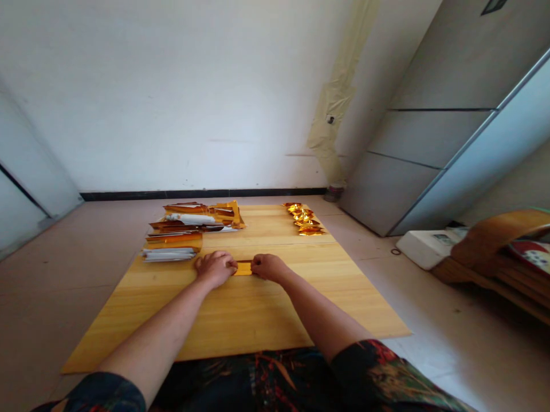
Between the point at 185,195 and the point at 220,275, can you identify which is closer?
the point at 220,275

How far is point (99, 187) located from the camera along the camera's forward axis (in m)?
1.412

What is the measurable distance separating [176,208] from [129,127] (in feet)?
3.967

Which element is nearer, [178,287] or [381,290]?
[178,287]

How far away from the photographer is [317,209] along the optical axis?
5.915 ft

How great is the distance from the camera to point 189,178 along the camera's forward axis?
1587mm

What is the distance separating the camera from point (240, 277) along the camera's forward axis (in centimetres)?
44.3

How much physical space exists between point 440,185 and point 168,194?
6.685ft

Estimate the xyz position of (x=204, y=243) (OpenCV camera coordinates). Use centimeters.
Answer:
(-21.7, 15.3, 53.8)

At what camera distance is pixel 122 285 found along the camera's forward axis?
38.6 cm

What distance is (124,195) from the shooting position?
1.564 metres

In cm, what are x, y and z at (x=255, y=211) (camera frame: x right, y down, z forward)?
(-8.5, 3.0, 74.2)

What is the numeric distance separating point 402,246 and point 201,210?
1390 mm

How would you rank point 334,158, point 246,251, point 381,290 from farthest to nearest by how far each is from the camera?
point 334,158 → point 381,290 → point 246,251

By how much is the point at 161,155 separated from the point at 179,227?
1.267 meters

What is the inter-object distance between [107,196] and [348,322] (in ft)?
7.119

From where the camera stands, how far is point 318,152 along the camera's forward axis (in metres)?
1.755

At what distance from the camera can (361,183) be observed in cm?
169.0

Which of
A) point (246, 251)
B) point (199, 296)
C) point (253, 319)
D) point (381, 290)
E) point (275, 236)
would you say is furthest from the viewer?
point (381, 290)

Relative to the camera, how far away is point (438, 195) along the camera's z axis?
1.273m

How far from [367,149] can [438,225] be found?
1.035 metres

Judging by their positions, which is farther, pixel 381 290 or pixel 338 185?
pixel 338 185

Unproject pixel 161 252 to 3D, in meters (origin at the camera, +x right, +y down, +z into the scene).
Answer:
(-0.279, 0.152, 0.418)
